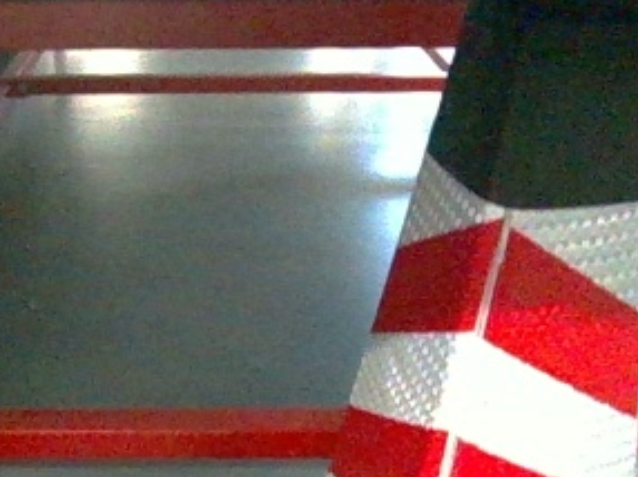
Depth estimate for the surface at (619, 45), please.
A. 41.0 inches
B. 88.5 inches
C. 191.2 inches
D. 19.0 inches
D
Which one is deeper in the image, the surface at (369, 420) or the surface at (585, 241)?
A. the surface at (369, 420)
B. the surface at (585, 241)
A
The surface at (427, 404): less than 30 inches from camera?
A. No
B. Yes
B
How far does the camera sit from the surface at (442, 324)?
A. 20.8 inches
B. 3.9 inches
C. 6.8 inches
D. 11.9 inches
A
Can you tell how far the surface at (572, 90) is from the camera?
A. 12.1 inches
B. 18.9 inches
B
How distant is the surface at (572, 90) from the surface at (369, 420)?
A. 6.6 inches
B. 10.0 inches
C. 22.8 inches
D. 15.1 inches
B
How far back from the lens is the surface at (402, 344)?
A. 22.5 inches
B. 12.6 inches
A
